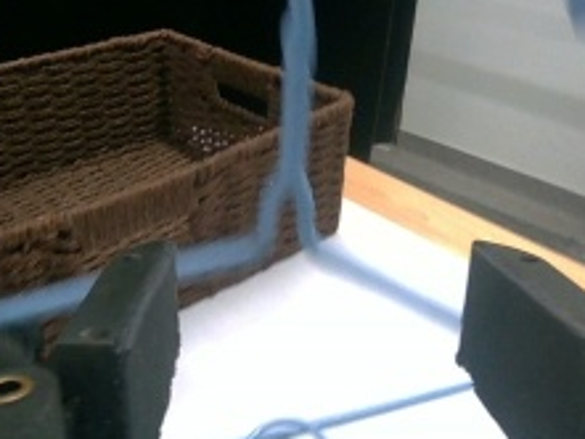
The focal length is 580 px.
Prompt: does the surface at x=337, y=358 sit closer to the lens than the surface at x=416, y=154 does
Return JSON.
Response: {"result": true}

Prompt: Determine the distance from the surface at x=506, y=170 to the surface at x=104, y=419. Answer in cm. Round it. Return JSON.
Response: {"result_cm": 193}

Prompt: Which object, the surface at x=170, y=3 or the surface at x=104, y=419, has more distance to the camera? Return JSON.
Response: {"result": "surface at x=170, y=3"}

Prompt: How far does the camera sit from the surface at x=506, y=170? Answer in cm. Round it. Return JSON.
Response: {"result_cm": 185}

Prompt: The surface at x=416, y=154 to the surface at x=446, y=83, how far? Answer in cm. Round it. Return JSON.
Response: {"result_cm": 28}

Prompt: Estimate the distance that separates the surface at x=337, y=358 and the surface at x=170, y=3. Answer in cm. Round it. Return JSON.
Response: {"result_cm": 72}

Prompt: Which is the more faraway one, the surface at x=446, y=83 or the surface at x=157, y=152? Return JSON.
Response: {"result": "surface at x=446, y=83"}

